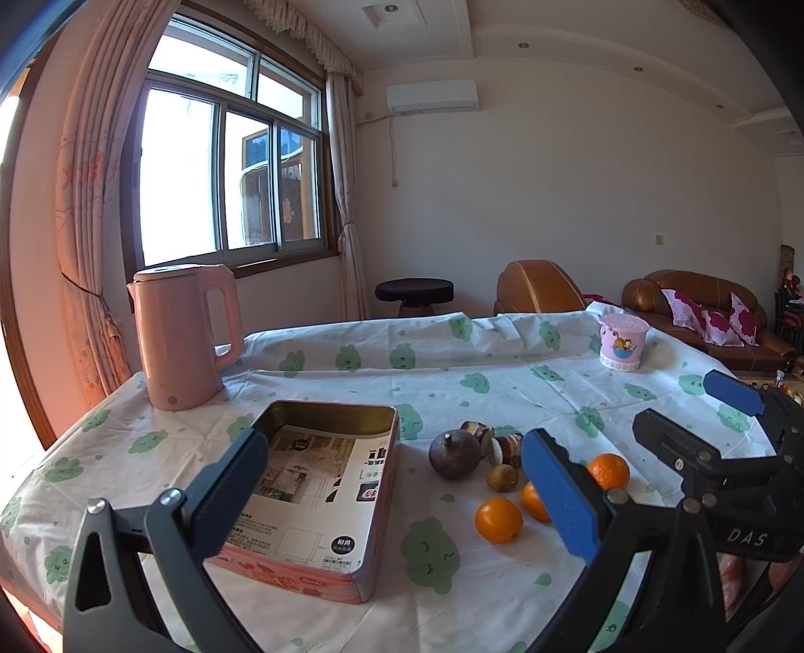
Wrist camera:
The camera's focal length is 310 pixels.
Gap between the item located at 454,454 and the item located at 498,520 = 0.051 meters
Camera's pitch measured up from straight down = 73 deg
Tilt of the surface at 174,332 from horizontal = 88 deg
